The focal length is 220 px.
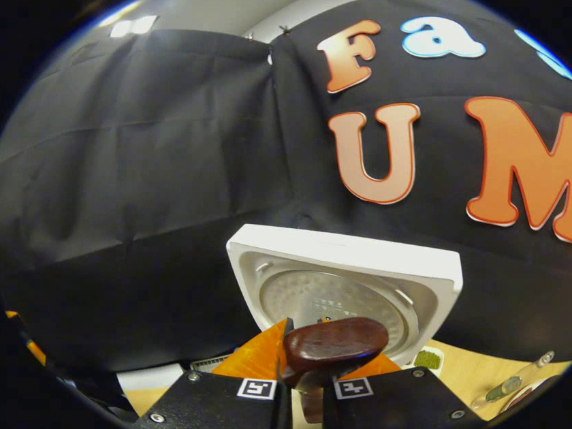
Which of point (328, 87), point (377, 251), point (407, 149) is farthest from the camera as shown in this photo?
point (328, 87)

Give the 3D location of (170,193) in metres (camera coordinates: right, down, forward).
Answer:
(-0.439, -0.093, 0.745)

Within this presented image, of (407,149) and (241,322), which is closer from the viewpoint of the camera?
(407,149)

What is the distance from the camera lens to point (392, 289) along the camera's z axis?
0.155 metres

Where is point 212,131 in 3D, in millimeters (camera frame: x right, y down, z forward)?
(-302, -381, 788)

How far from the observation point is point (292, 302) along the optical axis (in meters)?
0.236

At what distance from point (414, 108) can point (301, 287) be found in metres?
0.518

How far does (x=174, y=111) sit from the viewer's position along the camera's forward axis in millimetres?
700

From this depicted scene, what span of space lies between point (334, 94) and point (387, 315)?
686 millimetres

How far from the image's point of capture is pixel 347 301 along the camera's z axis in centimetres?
19.2

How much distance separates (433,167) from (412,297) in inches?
16.32

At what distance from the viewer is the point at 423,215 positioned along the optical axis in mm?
467

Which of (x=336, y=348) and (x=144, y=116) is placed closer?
(x=336, y=348)

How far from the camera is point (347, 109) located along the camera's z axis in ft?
1.857

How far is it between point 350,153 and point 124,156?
0.779 metres

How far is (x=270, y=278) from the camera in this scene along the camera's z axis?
23.0 centimetres

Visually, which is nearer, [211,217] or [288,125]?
[288,125]

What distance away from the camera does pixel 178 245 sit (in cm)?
79.5

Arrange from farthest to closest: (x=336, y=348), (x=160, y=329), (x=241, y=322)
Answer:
(x=241, y=322)
(x=160, y=329)
(x=336, y=348)

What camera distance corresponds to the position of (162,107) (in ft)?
2.175

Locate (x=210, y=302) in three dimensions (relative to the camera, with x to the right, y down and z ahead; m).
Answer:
(-0.368, 0.463, 0.916)

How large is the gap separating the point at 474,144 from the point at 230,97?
0.862 metres

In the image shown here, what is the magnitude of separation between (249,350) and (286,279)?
0.132 metres
